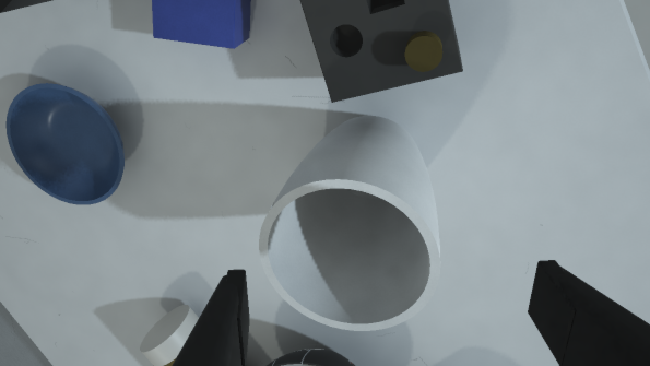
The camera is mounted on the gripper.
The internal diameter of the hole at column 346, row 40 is 0.6 in.
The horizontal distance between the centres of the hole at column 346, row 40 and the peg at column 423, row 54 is 1.4 in.
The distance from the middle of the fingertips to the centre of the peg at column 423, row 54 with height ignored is 2.0 in.
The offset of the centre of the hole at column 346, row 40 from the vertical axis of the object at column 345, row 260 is 3.2 in.
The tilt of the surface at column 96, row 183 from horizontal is 50 degrees.
